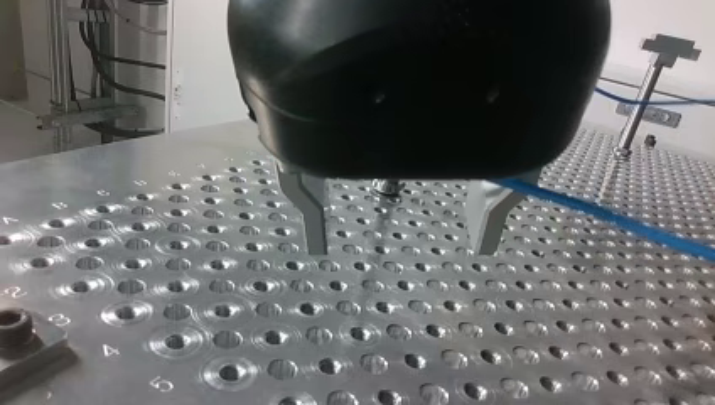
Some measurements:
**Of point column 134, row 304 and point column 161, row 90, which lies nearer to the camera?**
Comparing point column 134, row 304 with point column 161, row 90, the nearer to the camera is point column 134, row 304.

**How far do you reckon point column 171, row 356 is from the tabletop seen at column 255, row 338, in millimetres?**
The actual distance between point column 171, row 356 and the tabletop seen at column 255, row 338 is close to 25 millimetres.

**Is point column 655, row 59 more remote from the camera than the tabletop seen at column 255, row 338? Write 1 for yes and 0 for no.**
1

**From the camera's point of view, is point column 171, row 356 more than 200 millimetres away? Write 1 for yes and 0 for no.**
0

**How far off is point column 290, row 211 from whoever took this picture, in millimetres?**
Seen from the camera, point column 290, row 211 lies at a depth of 245 millimetres.

